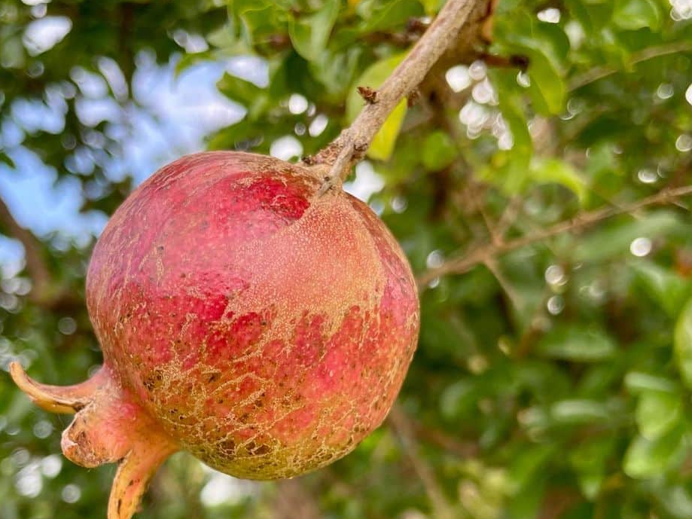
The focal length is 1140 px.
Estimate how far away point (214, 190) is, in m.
0.278
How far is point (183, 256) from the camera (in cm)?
27.3
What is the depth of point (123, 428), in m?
0.302
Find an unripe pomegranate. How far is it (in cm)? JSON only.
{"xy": [236, 325], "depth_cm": 26.9}
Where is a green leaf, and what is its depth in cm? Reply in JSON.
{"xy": [394, 117], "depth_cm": 34.3}
